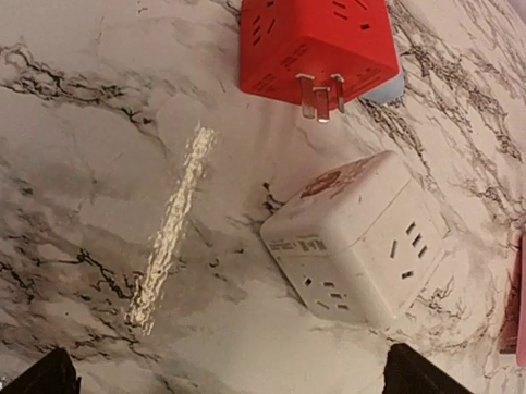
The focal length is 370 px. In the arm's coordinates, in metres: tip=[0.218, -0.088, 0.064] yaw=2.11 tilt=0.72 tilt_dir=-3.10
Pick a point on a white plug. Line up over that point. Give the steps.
White plug: pixel (356, 242)
Spot straight below the gripper: (174, 330)
Offset right in the image ≈ 0.053 m
Offset up in the image ≈ 0.037 m
Image right, in the arm's axes = (cos(yaw), sin(yaw)) = (cos(2.11), sin(2.11)) = (-0.513, 0.858)
Image up, in the arm's axes = (-sin(yaw), cos(yaw)) = (-0.858, -0.513)
Move = offset right × image right + offset up × image up = 0.053 × (-0.513, 0.858) + 0.037 × (-0.858, -0.513) = (-0.059, 0.026) m
New position = tip + move = (0.218, -0.088) + (-0.059, 0.026) = (0.159, -0.062) m
Length of the move = √((-0.059)² + 0.026²) = 0.064 m
Lined up before moving (within 0.02 m)? 0.064 ≥ 0.02, so no
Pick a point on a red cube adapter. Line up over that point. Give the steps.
Red cube adapter: pixel (318, 40)
Spot straight below the gripper: (174, 330)
Offset right in the image ≈ 0.044 m
Offset up in the image ≈ 0.116 m
Image right, in the arm's axes = (cos(yaw), sin(yaw)) = (cos(2.11), sin(2.11)) = (-0.513, 0.858)
Image up, in the arm's axes = (-sin(yaw), cos(yaw)) = (-0.858, -0.513)
Move = offset right × image right + offset up × image up = 0.044 × (-0.513, 0.858) + 0.116 × (-0.858, -0.513) = (-0.122, -0.022) m
New position = tip + move = (0.218, -0.088) + (-0.122, -0.022) = (0.096, -0.110) m
Length of the move = √((-0.122)² + (-0.022)²) = 0.124 m
Lined up before moving (within 0.02 m)? 0.124 ≥ 0.02, so no
